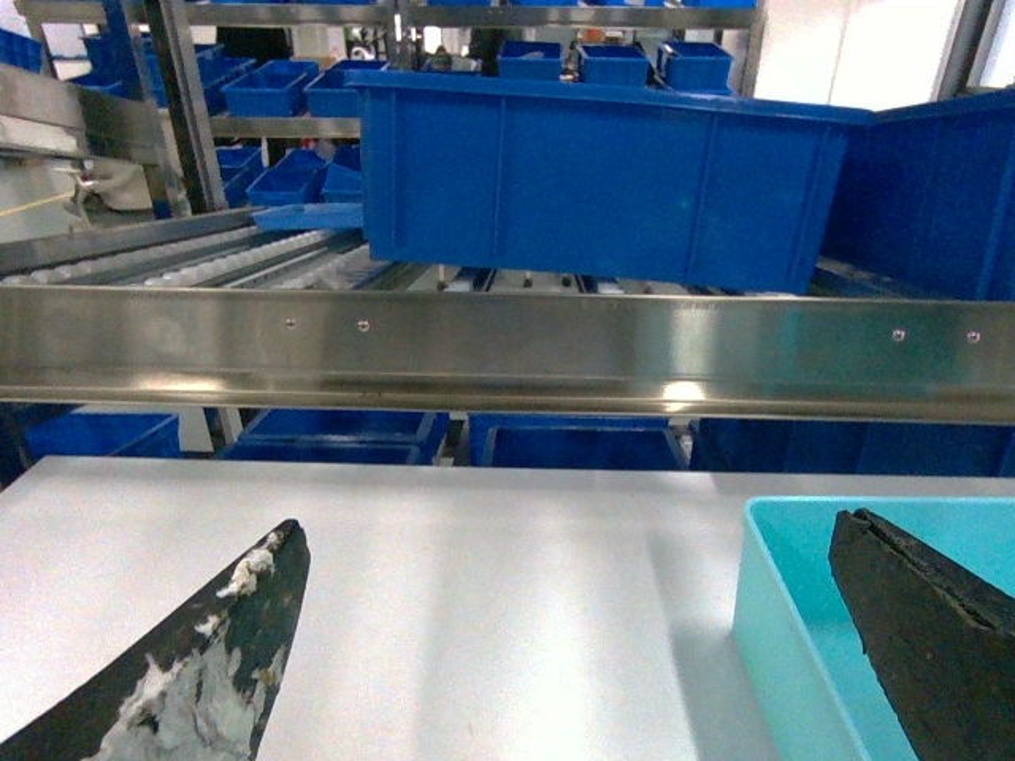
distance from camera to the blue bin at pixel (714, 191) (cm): 60.7
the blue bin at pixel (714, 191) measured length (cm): 44.3
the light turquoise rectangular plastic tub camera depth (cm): 27.9
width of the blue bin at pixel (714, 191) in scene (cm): 17.1
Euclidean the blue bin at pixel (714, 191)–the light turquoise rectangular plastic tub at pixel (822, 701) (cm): 46.7
